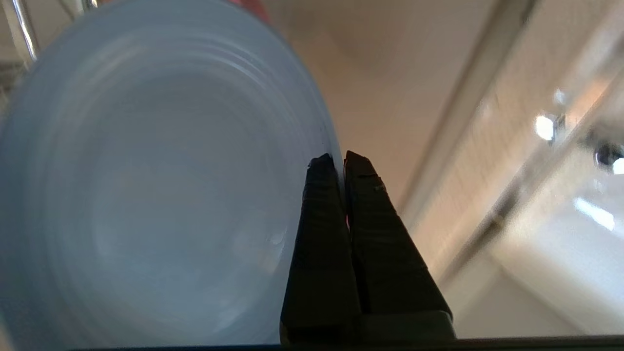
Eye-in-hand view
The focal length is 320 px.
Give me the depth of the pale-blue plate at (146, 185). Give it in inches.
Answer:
Approx. 6.5 in
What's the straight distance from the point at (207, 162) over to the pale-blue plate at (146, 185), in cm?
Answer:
Approx. 3.7 cm
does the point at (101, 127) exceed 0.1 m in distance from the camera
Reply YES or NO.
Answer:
YES
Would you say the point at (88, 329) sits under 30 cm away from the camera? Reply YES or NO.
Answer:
YES
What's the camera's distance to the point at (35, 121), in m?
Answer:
Approx. 0.159 m
